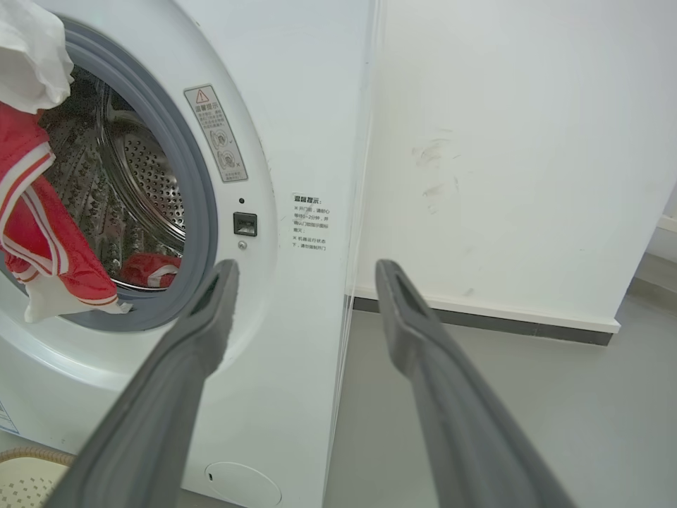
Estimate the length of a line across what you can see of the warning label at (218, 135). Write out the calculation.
True size ≈ 8.2 cm
Edge pixels: (197, 88), (238, 181)
Apparent size = √((238 − 197)² + (181 − 88)²) = 102 px
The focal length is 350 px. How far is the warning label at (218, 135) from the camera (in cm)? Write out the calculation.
Distance from the camera = focal length × true size / apparent size = 350 × 8.2 / 102 = 28.1 cm
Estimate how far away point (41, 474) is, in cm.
45.9
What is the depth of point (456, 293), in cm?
93.5
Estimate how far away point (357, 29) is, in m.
0.226
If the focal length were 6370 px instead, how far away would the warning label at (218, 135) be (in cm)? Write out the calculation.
Distance from the camera = focal length × true size / apparent size = 6370 × 8.2 / 102 = 512.1 cm
